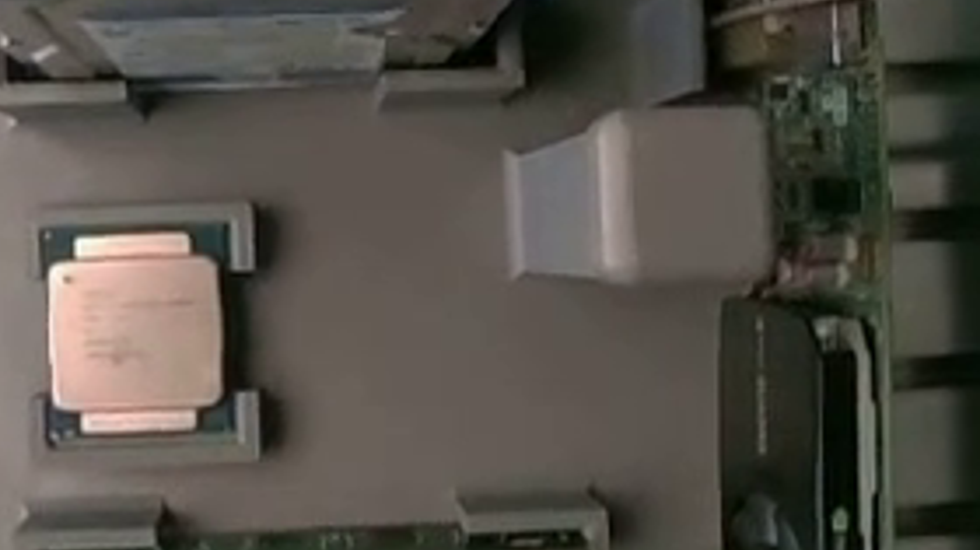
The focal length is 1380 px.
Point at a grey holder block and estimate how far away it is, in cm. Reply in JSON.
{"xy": [659, 197], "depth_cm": 22.5}
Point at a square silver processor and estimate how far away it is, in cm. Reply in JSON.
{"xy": [138, 331], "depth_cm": 34.5}
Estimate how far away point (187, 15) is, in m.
0.26
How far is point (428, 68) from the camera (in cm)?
32.5
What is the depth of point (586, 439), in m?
0.36
